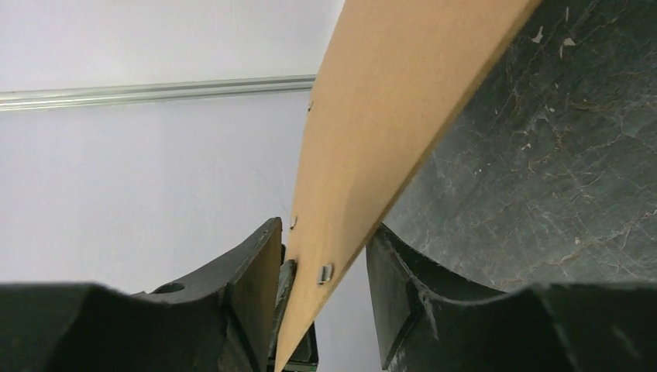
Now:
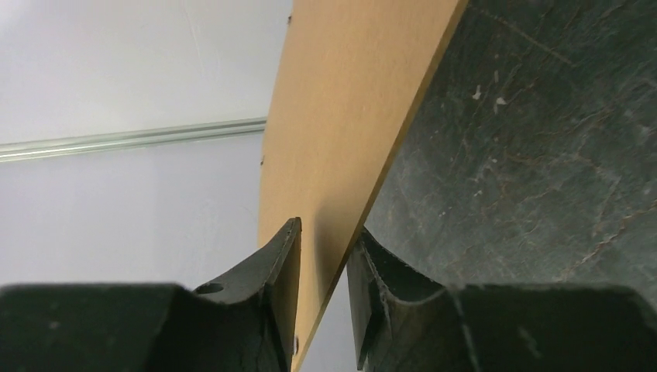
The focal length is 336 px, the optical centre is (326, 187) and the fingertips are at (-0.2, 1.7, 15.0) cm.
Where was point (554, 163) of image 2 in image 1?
[632, 107]
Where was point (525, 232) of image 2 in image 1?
[582, 185]
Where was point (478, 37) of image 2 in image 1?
out of view
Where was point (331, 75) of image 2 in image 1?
out of view
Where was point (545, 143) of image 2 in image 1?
[623, 85]
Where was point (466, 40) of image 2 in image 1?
out of view
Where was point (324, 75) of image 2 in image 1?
out of view
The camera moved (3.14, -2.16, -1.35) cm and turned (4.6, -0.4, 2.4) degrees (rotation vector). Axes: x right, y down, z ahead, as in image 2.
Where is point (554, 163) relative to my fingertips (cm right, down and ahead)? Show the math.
In image 1: (632, 107)
Lens distortion: small
Without the rotation = (632, 107) rotated by (-4.6, 0.4, -2.4) degrees = (628, 122)
Disparity in x = 628 − 554 = 74 px
Pixels from centre = 628 − 326 = 302 px
Depth = (focal length × move right − pixels from centre × move ahead) / disparity = (336 × 3.14 − 302 × (-1.35)) / 74 = (1055.04 − (-407.7)) / 74 = 1462.74 / 74 = 19.8 cm
Right of the camera = (x − centre x) × depth / focal length = (554 − 326) × 19.8 / 336 = 13.4 cm
Down from the camera = (y − centre y) × depth / focal length = (163 − 187) × 19.8 / 336 = -1.4 cm
From the fingertips = (right, down, depth) − fingertips = (13.4, -1.4, 19.8) − (-0.2, 1.7, 15.0) = (13.6, -3.1, 4.8) cm
If I closed now, would that point be between the fingertips? no
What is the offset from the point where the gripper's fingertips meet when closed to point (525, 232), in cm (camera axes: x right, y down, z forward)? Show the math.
In image 1: (582, 185)
Lens distortion: small
Without the rotation = (582, 185) rotated by (-4.6, 0.4, -2.4) degrees = (586, 201)
Disparity in x = 586 − 525 = 61 px
Pixels from centre = 586 − 326 = 260 px
Depth = (focal length × move right − pixels from centre × move ahead) / disparity = (336 × 3.14 − 260 × (-1.35)) / 61 = (1055.04 − (-351)) / 61 = 1406.04 / 61 = 23.0 cm
Right of the camera = (x − centre x) × depth / focal length = (525 − 326) × 23.0 / 336 = 13.6 cm
Down from the camera = (y − centre y) × depth / focal length = (232 − 187) × 23.0 / 336 = 3.1 cm
From the fingertips = (right, down, depth) − fingertips = (13.6, 3.1, 23.0) − (-0.2, 1.7, 15.0) = (13.8, 1.4, 8.0) cm
If I closed now, would that point be between the fingertips? no
